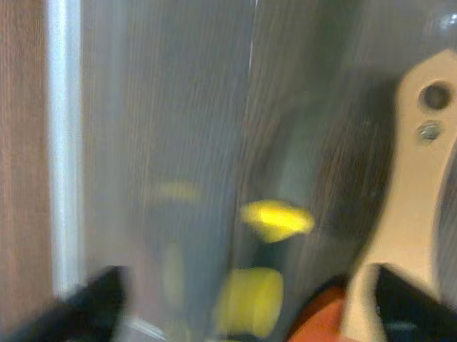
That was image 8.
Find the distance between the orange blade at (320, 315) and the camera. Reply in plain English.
Somewhere near 15.2 centimeters.
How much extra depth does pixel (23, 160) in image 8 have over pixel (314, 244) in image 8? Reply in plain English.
7.5 centimeters farther.
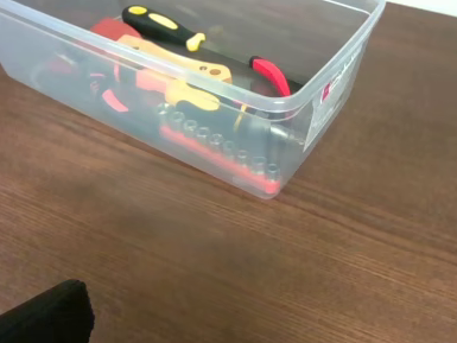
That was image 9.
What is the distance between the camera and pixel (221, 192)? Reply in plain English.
29.4 centimeters, roughly.
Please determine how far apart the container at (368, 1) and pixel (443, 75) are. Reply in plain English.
I get 16.1 centimeters.
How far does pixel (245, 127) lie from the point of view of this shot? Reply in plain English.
Estimated at 23.6 centimeters.
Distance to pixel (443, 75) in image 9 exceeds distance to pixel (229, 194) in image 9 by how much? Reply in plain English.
Pixel (443, 75) in image 9 is farther by 10.8 centimeters.
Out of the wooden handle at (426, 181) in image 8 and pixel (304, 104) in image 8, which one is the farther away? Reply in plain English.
Pixel (304, 104) in image 8 is the more distant one.
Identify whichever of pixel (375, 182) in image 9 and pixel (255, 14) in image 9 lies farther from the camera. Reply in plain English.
Farther: pixel (255, 14) in image 9
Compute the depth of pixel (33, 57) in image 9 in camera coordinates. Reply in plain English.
Close to 33.2 centimeters.
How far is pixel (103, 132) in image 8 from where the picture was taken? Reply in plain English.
Estimated at 20.2 centimeters.
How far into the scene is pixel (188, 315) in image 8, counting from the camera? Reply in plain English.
That's 20.3 centimeters.
